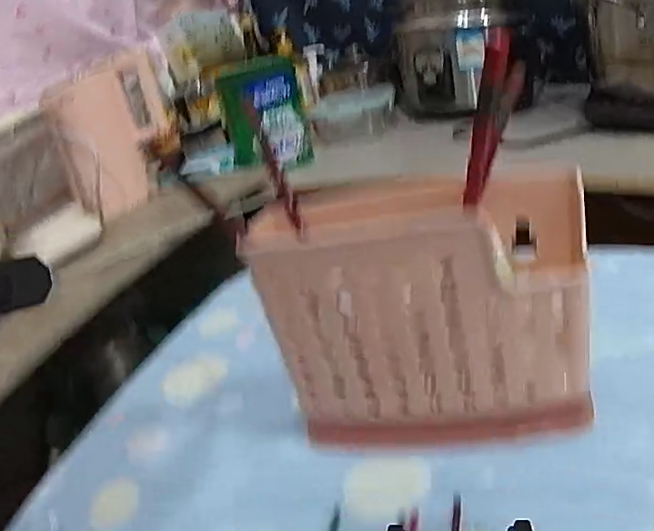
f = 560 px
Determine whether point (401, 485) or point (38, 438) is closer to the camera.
point (401, 485)
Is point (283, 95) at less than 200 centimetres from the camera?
yes
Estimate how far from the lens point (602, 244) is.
75.5 centimetres
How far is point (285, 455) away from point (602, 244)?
60.3 centimetres
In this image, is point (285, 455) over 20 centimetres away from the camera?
yes
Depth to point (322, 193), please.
79.7 centimetres
